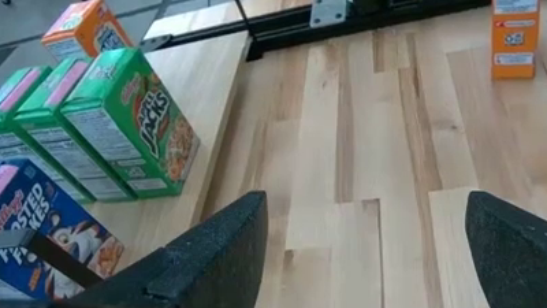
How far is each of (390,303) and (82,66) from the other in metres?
0.319

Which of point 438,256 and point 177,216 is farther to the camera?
point 177,216

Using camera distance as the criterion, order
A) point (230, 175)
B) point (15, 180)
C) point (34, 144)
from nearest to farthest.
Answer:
point (15, 180) < point (34, 144) < point (230, 175)

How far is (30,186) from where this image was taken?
330mm

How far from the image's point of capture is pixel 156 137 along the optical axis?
0.405 metres

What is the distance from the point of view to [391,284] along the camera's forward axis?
1.128 ft

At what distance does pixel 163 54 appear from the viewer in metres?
0.638

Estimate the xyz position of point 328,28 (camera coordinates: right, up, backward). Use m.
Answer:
(0.076, 0.172, -0.593)

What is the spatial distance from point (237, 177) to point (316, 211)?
0.109 m

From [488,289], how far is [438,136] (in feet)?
1.167

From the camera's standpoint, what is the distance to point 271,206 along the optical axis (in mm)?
443

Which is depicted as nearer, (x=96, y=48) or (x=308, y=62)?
(x=96, y=48)

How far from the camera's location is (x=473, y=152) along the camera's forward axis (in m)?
0.395

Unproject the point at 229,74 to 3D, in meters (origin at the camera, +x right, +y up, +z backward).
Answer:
(-0.052, 0.097, -0.545)

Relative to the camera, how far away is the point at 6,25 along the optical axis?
371.0cm

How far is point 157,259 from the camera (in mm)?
74

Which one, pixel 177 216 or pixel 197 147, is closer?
pixel 177 216

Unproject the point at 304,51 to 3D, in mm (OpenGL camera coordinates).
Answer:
(44, 142, -605)

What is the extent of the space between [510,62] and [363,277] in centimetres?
26.4

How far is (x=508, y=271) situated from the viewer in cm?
8.2

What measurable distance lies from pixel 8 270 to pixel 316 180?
0.256 m

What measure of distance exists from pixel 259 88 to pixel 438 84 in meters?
0.228

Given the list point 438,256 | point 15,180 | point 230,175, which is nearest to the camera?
point 15,180
